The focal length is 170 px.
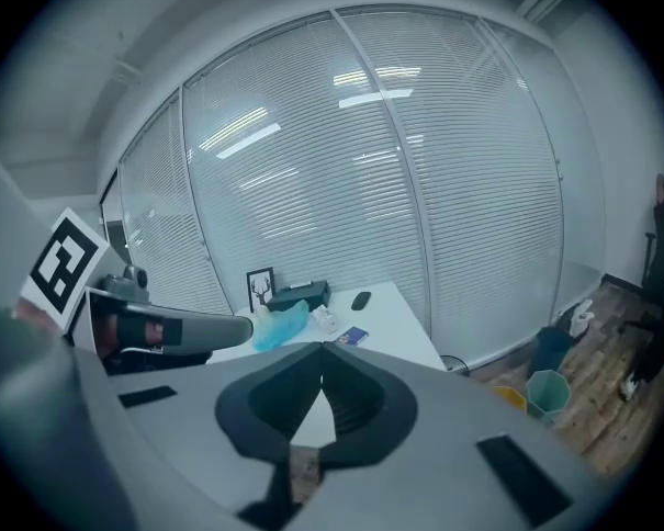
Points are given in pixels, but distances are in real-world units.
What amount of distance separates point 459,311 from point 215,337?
989mm

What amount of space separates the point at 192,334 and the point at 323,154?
29.59 inches

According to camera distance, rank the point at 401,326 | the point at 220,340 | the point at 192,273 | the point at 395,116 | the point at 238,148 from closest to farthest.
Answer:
1. the point at 220,340
2. the point at 401,326
3. the point at 395,116
4. the point at 238,148
5. the point at 192,273

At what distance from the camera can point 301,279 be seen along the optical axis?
0.780m

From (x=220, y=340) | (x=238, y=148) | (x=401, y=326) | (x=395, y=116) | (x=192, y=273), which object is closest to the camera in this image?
(x=220, y=340)

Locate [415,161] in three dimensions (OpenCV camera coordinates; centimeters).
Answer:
(34.7, -42.7, 58.1)

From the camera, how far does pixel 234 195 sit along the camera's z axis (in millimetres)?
712

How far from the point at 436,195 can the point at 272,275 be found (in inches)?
31.81

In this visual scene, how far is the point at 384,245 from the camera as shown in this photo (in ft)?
2.304

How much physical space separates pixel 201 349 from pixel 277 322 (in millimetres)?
415

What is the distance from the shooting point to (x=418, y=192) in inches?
23.92

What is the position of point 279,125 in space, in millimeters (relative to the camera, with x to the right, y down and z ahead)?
(-238, -643, 605)

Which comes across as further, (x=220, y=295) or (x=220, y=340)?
(x=220, y=295)

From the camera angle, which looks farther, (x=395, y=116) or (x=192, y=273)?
(x=192, y=273)

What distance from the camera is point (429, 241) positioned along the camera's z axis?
654 mm

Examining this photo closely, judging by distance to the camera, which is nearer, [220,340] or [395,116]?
[220,340]

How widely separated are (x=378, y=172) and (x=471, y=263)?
606 mm

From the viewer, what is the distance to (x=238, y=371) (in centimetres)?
5.7

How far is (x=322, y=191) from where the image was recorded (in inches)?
26.46

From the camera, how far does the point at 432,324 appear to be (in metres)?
0.758

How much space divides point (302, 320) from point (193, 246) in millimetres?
830

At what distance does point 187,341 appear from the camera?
95 mm

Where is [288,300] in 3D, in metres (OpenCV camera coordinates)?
(-0.172, 0.136, 0.632)
